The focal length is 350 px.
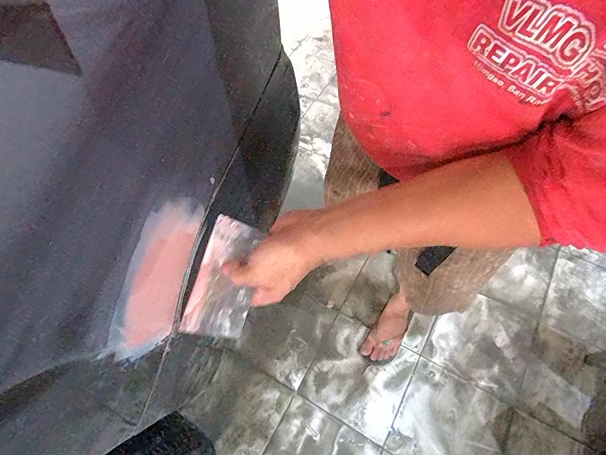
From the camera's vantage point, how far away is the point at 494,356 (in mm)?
1197

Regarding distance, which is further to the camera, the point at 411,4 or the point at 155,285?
the point at 155,285

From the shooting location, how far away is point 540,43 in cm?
19.1

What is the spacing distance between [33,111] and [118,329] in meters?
0.218

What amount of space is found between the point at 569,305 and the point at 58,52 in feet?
5.163

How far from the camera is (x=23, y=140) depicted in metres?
0.257

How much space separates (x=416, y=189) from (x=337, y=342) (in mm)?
1038

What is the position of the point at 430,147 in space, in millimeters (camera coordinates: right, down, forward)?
(126, -79, 349)

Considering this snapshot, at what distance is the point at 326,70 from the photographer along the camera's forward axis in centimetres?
203.4

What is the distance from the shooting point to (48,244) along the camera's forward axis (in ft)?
0.916

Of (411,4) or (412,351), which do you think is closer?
(411,4)

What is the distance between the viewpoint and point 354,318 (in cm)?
129.2

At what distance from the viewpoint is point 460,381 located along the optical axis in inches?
45.90

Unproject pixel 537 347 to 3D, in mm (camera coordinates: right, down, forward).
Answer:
(806, 410, 1212)

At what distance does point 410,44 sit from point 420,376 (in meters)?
1.161

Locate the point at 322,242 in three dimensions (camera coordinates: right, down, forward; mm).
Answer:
(19, 15, 343)

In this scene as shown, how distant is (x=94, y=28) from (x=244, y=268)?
0.786 feet

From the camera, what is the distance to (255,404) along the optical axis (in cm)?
120.2

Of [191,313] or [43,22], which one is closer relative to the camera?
[43,22]

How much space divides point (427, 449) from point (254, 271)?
1076 millimetres

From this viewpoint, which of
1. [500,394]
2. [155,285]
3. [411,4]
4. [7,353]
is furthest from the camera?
[500,394]

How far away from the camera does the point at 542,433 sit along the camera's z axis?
1077 millimetres

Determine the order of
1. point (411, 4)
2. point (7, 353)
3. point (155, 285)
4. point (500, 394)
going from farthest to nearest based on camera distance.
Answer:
point (500, 394)
point (155, 285)
point (7, 353)
point (411, 4)
